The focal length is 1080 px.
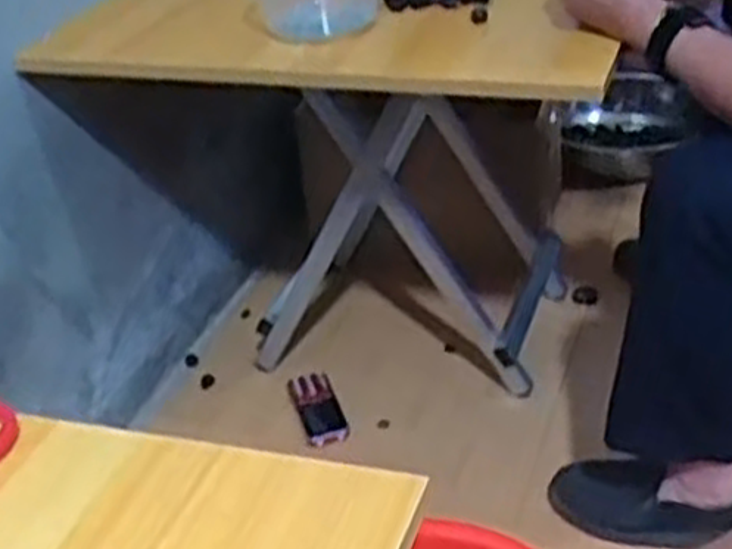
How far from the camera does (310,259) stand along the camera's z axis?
4.784ft

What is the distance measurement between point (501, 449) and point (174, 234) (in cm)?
51.3

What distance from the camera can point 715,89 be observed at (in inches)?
34.62

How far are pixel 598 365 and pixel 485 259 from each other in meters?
0.23

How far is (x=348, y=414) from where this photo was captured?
137.6 cm

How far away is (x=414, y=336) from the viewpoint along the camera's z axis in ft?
4.92

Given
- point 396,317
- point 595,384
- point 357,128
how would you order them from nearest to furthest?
point 357,128, point 595,384, point 396,317

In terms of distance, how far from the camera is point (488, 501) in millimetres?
1295

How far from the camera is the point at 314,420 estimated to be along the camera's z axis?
1.40 metres

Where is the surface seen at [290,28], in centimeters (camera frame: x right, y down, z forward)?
(-7.4, -24.5, 107.9)

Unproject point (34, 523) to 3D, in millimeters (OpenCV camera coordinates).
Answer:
(-160, 121, 527)

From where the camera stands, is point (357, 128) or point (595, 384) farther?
point (595, 384)

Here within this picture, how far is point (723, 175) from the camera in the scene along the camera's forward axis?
3.033 feet

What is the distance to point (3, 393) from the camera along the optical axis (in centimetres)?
118.4

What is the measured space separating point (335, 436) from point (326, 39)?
0.52 metres

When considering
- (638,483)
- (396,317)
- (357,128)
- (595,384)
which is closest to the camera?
(638,483)

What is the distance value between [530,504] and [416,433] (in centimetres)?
17.0

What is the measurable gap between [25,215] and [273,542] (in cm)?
76.9

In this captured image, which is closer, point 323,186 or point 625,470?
point 625,470

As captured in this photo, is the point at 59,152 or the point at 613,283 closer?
the point at 59,152

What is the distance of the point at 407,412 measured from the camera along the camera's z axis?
1.38m

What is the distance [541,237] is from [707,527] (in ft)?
1.80

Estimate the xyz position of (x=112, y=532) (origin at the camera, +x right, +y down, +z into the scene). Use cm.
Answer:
(-11.9, 12.1, 51.0)
